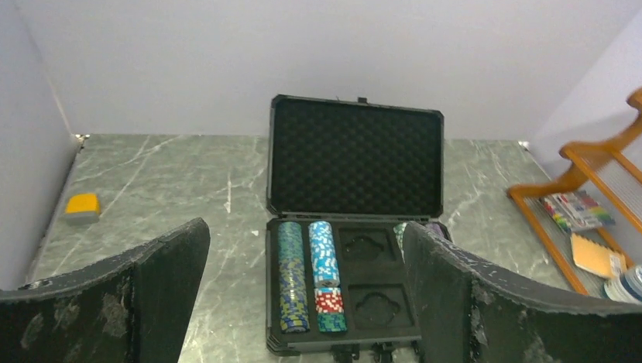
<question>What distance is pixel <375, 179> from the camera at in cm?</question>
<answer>63.3 cm</answer>
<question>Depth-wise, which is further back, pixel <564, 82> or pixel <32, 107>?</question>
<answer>Pixel <564, 82></answer>
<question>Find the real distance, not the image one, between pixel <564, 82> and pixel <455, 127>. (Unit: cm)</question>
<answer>28.8 cm</answer>
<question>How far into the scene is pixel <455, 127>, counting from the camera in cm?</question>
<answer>90.2 cm</answer>
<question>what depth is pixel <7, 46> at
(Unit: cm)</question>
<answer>48.9 cm</answer>
